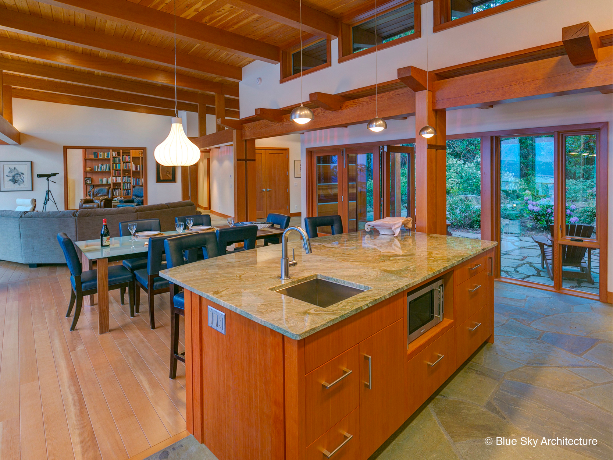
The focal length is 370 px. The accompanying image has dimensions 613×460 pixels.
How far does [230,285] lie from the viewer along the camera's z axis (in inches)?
73.4

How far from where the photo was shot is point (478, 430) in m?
2.07

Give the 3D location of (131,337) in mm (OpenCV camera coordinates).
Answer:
(-1550, 953, 3271)

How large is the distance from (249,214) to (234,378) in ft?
18.1

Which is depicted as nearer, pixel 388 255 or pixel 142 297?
pixel 388 255

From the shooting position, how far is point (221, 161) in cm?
1203

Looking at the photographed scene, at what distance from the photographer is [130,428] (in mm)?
2092

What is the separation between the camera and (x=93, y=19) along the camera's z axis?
459 cm

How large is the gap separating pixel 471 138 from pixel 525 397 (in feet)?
12.5

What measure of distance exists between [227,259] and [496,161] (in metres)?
4.10

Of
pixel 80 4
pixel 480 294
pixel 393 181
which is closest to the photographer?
pixel 480 294

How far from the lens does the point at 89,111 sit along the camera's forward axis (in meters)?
9.77

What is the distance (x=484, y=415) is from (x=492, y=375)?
0.52 meters

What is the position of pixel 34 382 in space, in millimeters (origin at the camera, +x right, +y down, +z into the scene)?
(-1879, 1051, 2547)

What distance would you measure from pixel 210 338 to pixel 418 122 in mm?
3161

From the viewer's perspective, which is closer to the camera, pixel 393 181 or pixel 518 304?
pixel 518 304

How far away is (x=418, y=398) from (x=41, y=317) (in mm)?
3715

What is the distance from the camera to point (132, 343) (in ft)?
10.3

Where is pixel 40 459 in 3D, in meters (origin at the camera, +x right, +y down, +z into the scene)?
(-1.33, 1.15, 1.85)

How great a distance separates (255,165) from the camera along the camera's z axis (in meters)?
6.79

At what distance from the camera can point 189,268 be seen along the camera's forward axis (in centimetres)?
225

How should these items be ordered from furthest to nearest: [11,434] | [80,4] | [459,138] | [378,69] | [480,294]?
[459,138], [378,69], [80,4], [480,294], [11,434]

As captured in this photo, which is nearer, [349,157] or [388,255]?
[388,255]
